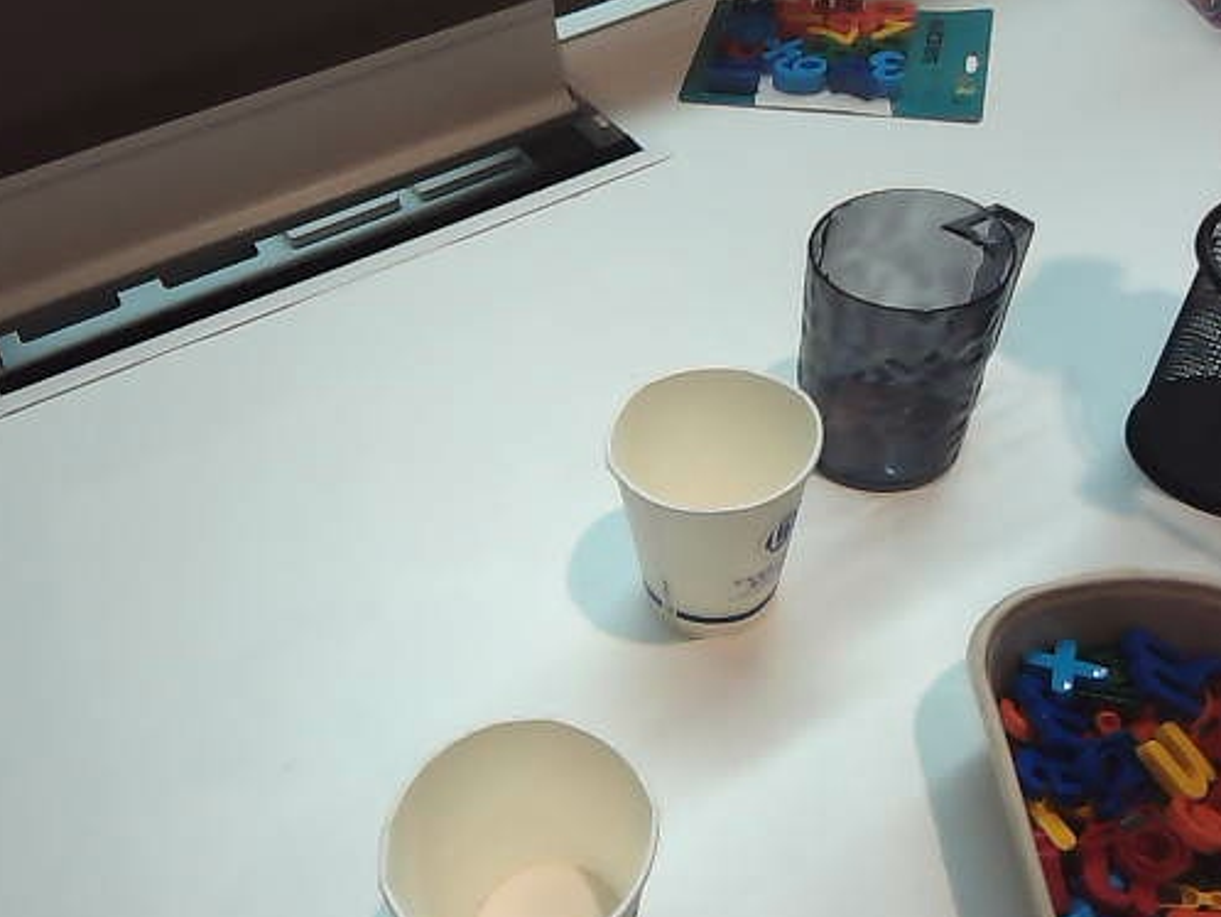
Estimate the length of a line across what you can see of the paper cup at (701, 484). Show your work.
Physical span ≈ 9.7 cm
Opposite edges: (660, 614), (738, 372)
Span in pixels = √((738 − 660)² + (614 − 372)²) = 254 px
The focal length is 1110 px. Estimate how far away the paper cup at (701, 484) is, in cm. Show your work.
Depth = focal length × physical span ÷ span in pixels = 1110 × 9.7 ÷ 254 = 42.4 cm
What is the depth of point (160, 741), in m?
0.425
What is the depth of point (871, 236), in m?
0.458
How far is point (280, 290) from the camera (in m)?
0.596
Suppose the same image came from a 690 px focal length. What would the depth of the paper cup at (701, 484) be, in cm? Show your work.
Depth = focal length × physical span ÷ span in pixels = 690 × 9.7 ÷ 254 = 26.4 cm
